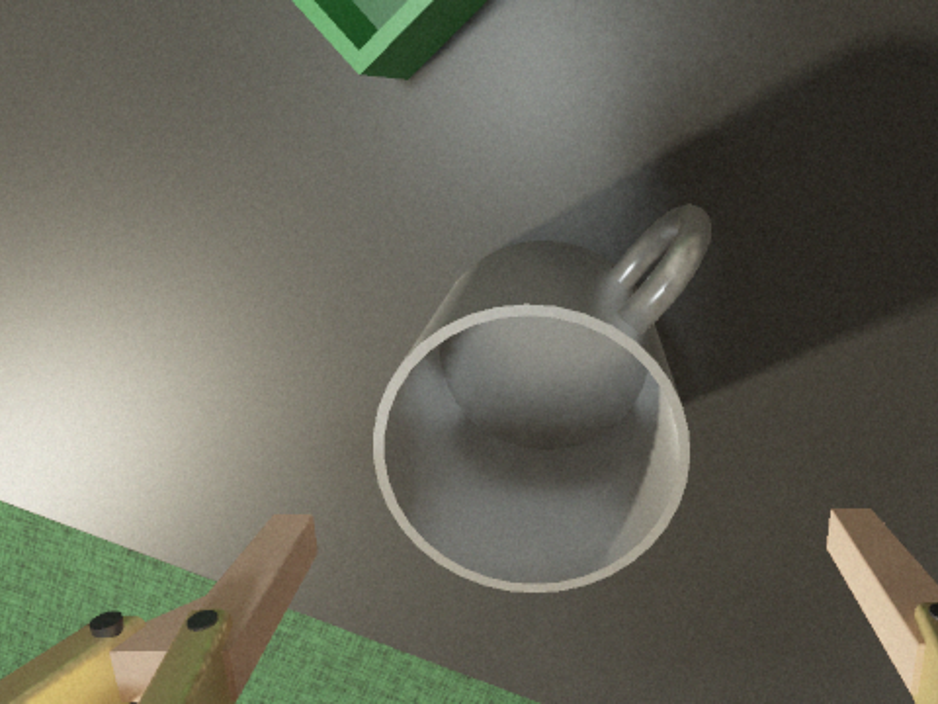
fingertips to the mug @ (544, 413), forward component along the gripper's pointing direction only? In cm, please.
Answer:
~14.6 centimeters.
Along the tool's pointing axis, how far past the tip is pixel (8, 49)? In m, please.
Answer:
~0.153 meters.
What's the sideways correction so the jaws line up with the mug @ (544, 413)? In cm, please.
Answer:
Left by 1.0 centimeters.
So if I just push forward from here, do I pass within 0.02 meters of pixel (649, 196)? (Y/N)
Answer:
N.
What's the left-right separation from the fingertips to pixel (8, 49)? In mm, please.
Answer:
Left by 198 millimeters.
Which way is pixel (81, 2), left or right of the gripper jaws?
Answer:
Left.
